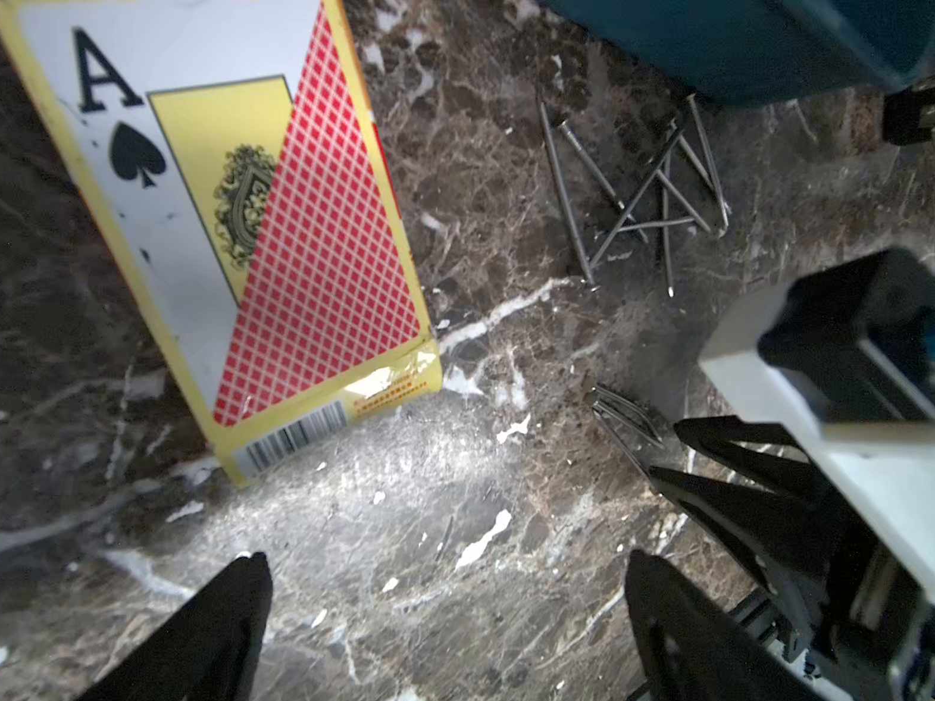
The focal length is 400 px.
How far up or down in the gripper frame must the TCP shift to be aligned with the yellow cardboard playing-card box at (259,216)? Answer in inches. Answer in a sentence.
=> According to the wrist camera, the yellow cardboard playing-card box at (259,216) sits relative to the claw's center line at 2.8 inches up.
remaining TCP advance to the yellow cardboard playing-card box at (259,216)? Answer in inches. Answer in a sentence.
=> Projected onto the approach axis, the distance from the fingertips to the yellow cardboard playing-card box at (259,216) comes to 1.4 inches.
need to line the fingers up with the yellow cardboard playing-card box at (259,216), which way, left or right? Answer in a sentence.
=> Aligning the TCP with the yellow cardboard playing-card box at (259,216) requires a shift to the left.
